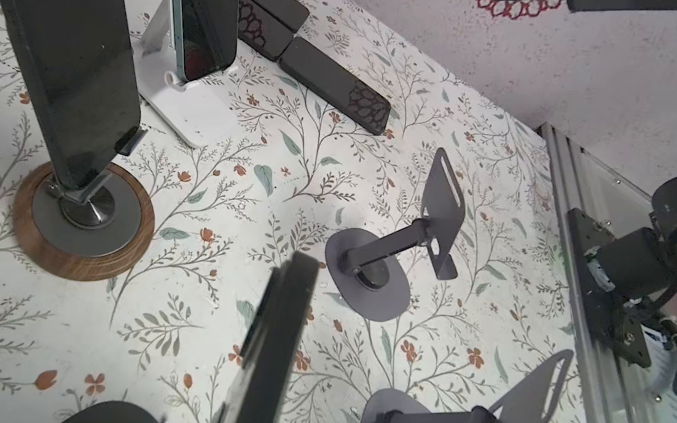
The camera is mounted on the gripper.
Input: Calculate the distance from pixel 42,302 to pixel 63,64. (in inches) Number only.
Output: 5.3
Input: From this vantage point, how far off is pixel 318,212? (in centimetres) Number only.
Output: 39.1
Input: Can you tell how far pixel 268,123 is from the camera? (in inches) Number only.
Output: 16.5
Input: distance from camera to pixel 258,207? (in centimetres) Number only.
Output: 35.1
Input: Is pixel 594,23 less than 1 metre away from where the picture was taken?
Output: Yes
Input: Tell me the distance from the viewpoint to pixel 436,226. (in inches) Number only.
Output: 13.1
